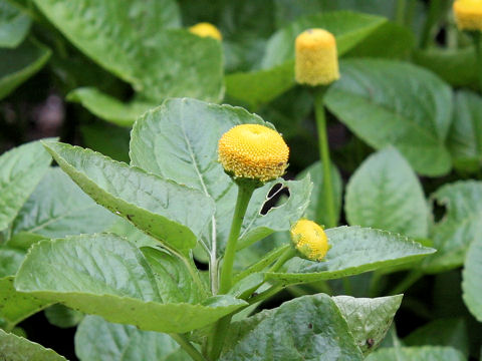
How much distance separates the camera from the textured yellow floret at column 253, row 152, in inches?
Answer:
11.2 in from the camera.
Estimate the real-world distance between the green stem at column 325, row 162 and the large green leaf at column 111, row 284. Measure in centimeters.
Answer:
Close to 17.1 cm.
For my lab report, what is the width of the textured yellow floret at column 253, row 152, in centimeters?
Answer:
I'd estimate 1.8 cm.
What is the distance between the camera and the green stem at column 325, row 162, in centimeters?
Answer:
Roughly 44.6 cm from the viewpoint.
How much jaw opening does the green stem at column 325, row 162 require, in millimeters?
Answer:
Somewhere near 3 mm.
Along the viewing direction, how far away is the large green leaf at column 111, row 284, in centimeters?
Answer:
The camera is 29.2 cm from the large green leaf at column 111, row 284.
